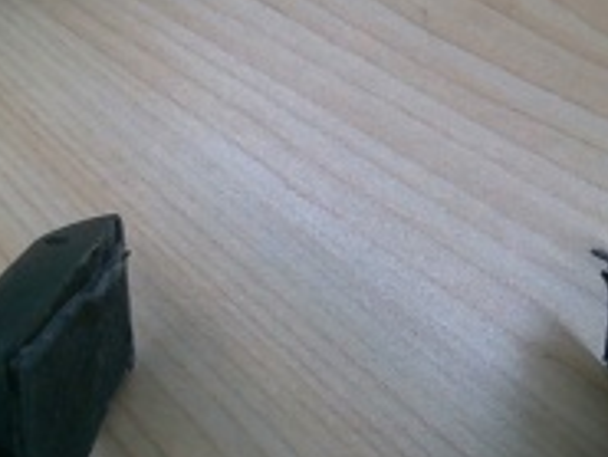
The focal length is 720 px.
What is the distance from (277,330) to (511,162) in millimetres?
51

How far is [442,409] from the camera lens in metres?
0.10

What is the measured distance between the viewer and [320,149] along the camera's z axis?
0.12 metres

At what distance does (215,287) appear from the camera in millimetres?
111

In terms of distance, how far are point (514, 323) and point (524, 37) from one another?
6.0cm

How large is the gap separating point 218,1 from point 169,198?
0.05m

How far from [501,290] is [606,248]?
0.066 ft

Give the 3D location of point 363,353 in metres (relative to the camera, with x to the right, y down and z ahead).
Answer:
(0.009, 0.019, 0.107)

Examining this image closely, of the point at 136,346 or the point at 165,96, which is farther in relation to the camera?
the point at 165,96

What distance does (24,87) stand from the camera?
129 millimetres

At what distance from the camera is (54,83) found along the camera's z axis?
130 millimetres

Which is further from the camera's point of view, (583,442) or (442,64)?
(442,64)

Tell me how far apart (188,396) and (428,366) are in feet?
0.12

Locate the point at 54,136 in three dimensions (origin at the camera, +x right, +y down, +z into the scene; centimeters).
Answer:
(-4.3, -1.6, 12.4)

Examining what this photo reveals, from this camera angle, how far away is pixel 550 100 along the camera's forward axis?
5.15 inches

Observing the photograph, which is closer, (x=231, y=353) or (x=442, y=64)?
(x=231, y=353)

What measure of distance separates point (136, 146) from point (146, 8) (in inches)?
1.30

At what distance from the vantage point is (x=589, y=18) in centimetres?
14.1

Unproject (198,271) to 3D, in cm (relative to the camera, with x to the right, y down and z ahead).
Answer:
(-1.6, 0.7, 11.3)

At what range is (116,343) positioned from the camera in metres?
0.09

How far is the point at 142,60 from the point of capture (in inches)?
5.23
